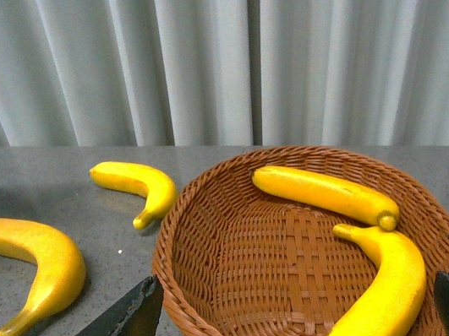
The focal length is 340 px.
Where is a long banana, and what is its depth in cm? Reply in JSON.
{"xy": [342, 196], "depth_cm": 37.4}
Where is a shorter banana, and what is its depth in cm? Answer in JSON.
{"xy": [139, 179], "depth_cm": 45.5}
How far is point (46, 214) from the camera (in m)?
0.437
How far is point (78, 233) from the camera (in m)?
0.400
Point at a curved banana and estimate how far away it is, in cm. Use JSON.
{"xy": [37, 244], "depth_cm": 32.2}
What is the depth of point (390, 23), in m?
0.557
